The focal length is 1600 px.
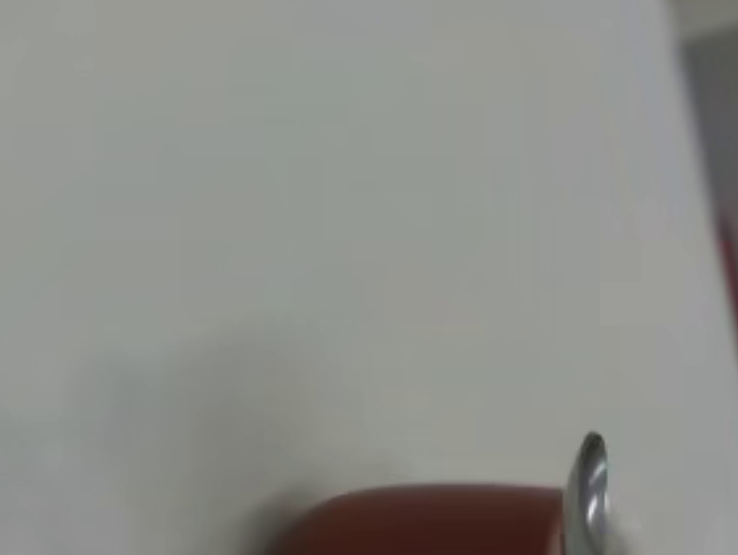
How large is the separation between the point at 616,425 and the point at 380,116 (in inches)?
8.89

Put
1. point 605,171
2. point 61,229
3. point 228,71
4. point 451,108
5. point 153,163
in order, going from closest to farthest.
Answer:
point 61,229, point 153,163, point 228,71, point 451,108, point 605,171

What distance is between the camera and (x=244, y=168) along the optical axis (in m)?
0.461

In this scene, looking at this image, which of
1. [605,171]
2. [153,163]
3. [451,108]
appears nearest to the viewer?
[153,163]

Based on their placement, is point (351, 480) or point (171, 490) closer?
point (171, 490)

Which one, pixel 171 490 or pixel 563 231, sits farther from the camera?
pixel 563 231

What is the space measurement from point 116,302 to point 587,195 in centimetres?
37.1

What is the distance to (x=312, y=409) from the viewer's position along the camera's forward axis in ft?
1.545

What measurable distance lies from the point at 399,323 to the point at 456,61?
0.425 feet

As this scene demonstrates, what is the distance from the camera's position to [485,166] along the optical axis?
0.622 metres

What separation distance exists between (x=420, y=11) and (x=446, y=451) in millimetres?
163

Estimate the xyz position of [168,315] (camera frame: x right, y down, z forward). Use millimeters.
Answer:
(-52, 10, 414)

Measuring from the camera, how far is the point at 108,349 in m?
0.388

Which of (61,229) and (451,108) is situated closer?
(61,229)

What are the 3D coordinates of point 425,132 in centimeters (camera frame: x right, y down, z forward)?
(2.0, -5.2, 57.8)

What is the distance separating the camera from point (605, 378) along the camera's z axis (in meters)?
0.707

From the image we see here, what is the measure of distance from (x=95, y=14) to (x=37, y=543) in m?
0.139

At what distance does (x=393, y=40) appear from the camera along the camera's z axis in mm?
568

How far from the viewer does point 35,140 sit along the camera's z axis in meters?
0.379

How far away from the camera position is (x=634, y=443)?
726mm

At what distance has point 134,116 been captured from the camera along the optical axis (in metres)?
0.418

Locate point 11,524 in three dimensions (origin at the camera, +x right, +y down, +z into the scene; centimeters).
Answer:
(-7.8, 5.4, 34.6)

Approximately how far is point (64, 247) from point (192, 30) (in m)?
0.097
